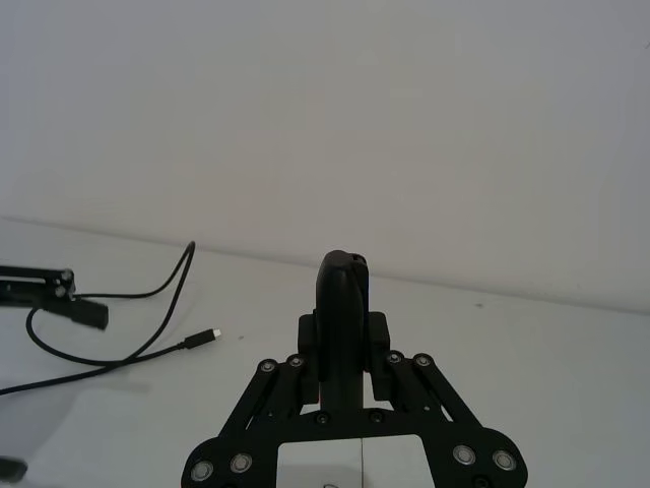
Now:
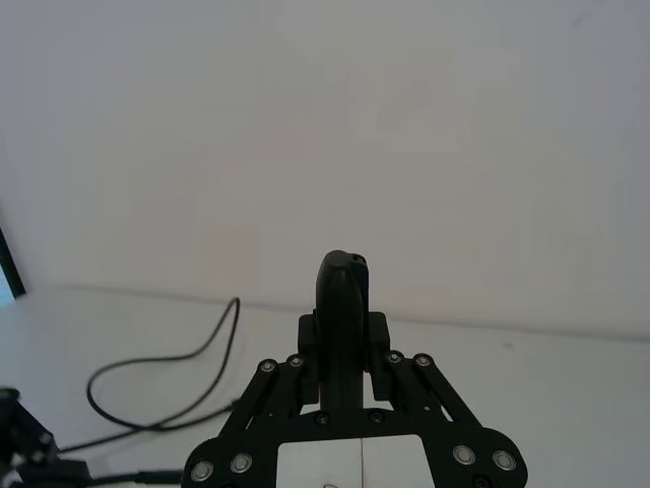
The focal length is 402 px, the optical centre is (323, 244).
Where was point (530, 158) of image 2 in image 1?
[522, 128]
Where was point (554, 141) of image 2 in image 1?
[547, 112]
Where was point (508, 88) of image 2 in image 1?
[506, 52]
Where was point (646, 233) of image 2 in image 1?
[628, 213]
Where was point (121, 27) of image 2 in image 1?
out of view
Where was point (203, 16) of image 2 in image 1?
out of view
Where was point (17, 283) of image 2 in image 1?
out of view
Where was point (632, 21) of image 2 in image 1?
out of view
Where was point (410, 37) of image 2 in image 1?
out of view
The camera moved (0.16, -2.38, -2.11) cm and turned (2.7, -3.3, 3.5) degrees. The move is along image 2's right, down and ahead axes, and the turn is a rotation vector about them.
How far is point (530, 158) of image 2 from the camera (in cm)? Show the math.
Same point in image 1: (522, 128)
Lens distortion: small
With the camera's turn undone = (522, 128) rotated by (-2.7, 3.3, -3.5) degrees = (542, 132)
Shift in y = 132 - 158 = -26 px
Pixels from centre = 132 - 244 = -112 px
Depth = (focal length * move down - pixels from centre * move ahead) / shift = (402 * (-2.38) - (-112) * (-2.11)) / (-26) = (-956.76 - 236.32) / (-26) = -1193.08 / (-26) = 45.9 cm
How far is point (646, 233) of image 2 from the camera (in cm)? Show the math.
Same point in image 1: (628, 213)
Lens distortion: small
With the camera's turn undone = (628, 213) rotated by (-2.7, 3.3, -3.5) degrees = (663, 211)
Shift in y = 211 - 233 = -22 px
Pixels from centre = 211 - 244 = -33 px
Depth = (focal length * move down - pixels from centre * move ahead) / shift = (402 * (-2.38) - (-33) * (-2.11)) / (-22) = (-956.76 - 69.63) / (-22) = -1026.39 / (-22) = 46.7 cm
